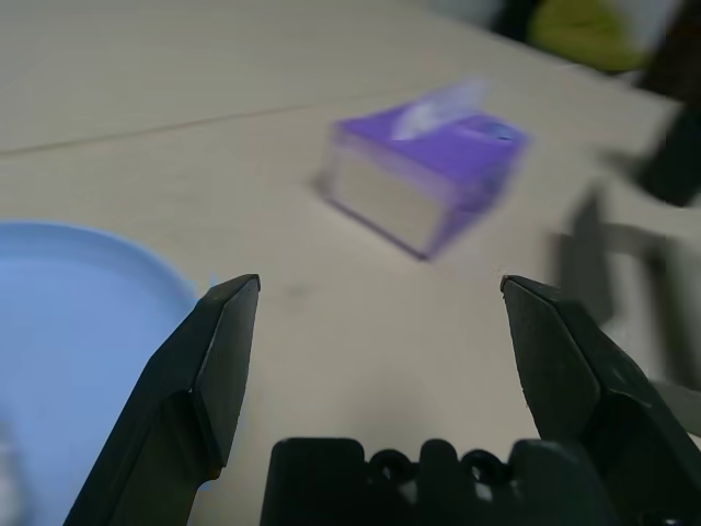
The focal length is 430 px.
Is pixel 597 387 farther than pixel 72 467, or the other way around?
pixel 72 467

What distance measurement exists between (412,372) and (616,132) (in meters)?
0.445

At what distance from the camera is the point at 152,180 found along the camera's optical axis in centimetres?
30.1

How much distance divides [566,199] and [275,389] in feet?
0.962

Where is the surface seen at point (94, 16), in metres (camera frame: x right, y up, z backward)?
(-0.324, 0.315, -0.540)

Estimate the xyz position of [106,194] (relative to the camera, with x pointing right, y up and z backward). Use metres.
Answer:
(-0.161, 0.047, -0.283)

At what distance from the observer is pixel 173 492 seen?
3.01 inches

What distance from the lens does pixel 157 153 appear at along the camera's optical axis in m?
0.326

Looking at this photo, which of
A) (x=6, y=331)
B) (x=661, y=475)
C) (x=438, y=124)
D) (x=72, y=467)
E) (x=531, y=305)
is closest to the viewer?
(x=661, y=475)

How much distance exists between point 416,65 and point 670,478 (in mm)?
582

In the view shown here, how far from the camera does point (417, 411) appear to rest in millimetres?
197

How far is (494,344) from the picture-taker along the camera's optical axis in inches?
9.14

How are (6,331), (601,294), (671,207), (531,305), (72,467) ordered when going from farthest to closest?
(671,207), (601,294), (6,331), (72,467), (531,305)

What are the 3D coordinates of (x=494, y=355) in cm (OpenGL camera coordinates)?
(7.6, -4.8, -22.6)

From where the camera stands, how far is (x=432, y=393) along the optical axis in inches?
8.06

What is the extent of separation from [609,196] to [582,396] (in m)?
0.359

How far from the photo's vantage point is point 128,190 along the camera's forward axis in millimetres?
288

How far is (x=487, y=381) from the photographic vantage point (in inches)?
8.41

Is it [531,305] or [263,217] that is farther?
[263,217]

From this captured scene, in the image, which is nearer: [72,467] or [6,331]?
[72,467]

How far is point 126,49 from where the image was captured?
471 mm

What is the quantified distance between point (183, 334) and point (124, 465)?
31mm

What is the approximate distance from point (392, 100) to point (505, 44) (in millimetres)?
372
